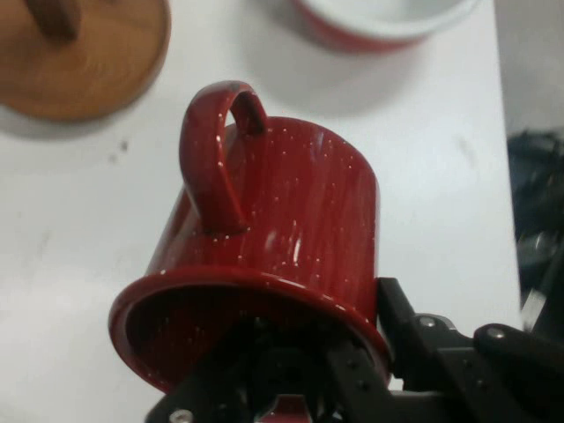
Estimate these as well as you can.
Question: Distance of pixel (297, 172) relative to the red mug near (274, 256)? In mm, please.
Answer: Approx. 34 mm.

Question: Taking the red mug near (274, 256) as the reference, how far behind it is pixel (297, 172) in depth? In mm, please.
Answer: Approx. 25 mm.

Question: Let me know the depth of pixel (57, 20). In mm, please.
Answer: Approx. 343 mm.

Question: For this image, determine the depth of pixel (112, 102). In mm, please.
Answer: Approx. 364 mm.

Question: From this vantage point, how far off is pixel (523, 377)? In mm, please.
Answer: Approx. 127 mm.

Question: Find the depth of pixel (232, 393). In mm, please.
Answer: Approx. 113 mm.

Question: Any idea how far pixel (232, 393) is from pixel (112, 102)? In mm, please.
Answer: Approx. 294 mm.

